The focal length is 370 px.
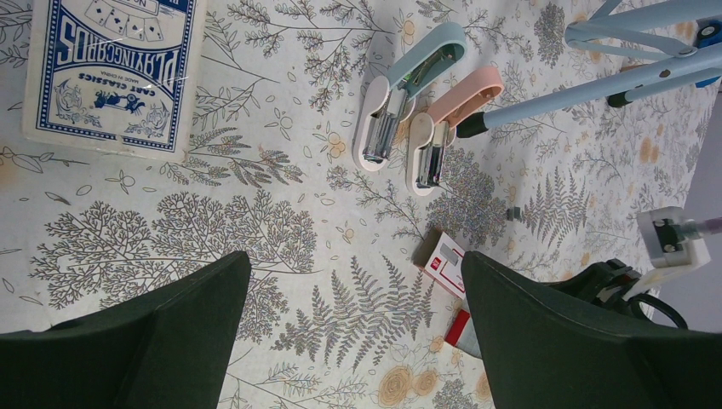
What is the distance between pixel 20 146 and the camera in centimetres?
17.0

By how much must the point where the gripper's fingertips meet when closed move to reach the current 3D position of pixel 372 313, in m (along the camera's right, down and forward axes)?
(0.010, 0.070, 0.157)

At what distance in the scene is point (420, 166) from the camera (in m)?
0.296

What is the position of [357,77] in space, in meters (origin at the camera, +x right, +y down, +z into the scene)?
(-0.004, -0.093, 0.262)

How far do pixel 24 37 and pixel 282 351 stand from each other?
0.227 m

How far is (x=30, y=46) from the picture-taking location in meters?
0.153

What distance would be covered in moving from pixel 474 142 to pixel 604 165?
270 mm

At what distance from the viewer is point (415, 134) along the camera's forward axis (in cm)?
29.0

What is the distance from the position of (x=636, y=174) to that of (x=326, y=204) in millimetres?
533

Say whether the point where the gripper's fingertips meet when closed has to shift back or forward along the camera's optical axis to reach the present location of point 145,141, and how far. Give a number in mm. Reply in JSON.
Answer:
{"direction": "forward", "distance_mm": 32}

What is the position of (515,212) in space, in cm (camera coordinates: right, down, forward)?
(16.6, 0.5, 39.6)

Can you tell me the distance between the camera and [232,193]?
8.93 inches

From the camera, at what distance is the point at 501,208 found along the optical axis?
381mm

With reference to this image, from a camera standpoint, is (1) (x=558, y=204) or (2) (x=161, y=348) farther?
(1) (x=558, y=204)

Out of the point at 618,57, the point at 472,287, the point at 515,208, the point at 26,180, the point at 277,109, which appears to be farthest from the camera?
the point at 618,57

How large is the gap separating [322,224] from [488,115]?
16.3 cm

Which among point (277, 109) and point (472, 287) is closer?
point (472, 287)

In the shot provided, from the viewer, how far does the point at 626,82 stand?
9.72 inches

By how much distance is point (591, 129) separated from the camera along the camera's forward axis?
1.503 feet

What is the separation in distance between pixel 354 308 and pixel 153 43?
221 mm

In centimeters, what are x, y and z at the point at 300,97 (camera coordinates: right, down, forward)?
(-4.1, -7.3, 24.2)

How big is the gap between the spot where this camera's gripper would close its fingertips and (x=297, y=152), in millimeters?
120

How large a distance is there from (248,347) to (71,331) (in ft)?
0.651

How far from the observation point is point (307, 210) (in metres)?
0.258

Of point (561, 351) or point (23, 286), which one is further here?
point (23, 286)

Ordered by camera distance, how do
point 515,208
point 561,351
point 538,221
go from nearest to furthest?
point 561,351 < point 515,208 < point 538,221

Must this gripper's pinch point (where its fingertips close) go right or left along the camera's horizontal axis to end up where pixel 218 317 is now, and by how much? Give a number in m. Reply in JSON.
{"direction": "left", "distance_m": 0.044}
